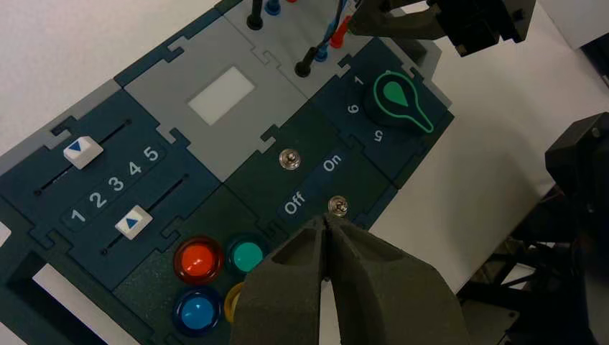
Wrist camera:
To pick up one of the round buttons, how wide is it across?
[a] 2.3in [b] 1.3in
b
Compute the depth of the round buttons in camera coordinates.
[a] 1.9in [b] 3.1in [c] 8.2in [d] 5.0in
c
